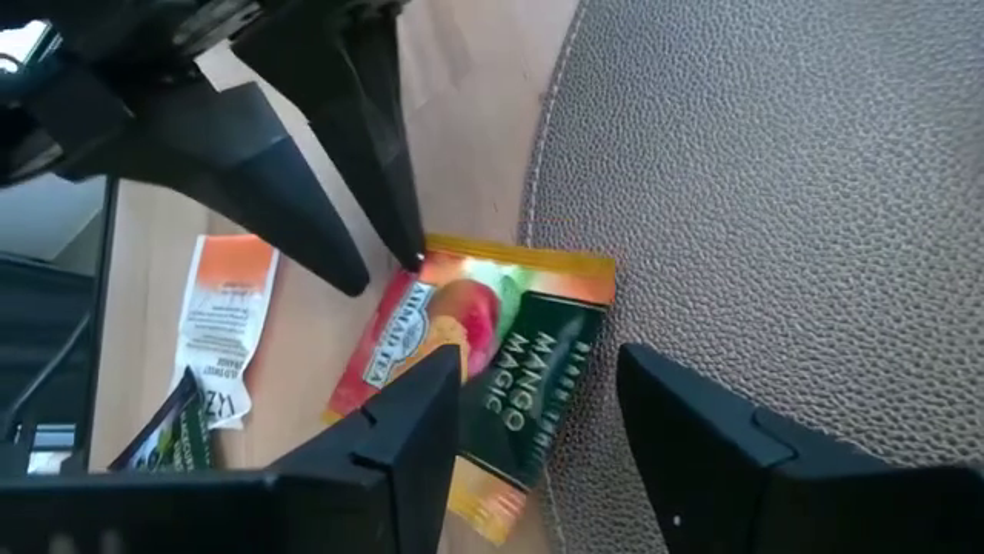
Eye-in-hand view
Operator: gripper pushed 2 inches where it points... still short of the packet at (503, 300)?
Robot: No
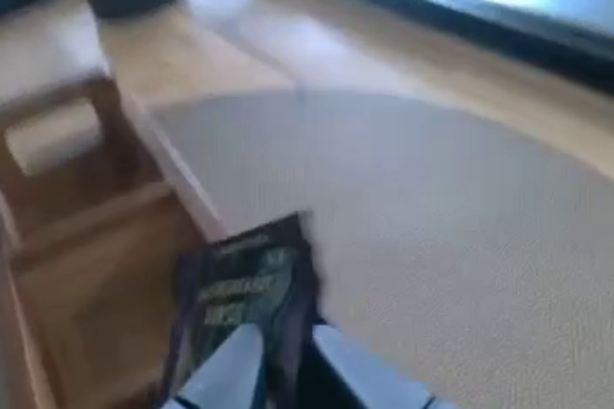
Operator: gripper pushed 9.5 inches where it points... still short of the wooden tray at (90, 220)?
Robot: No
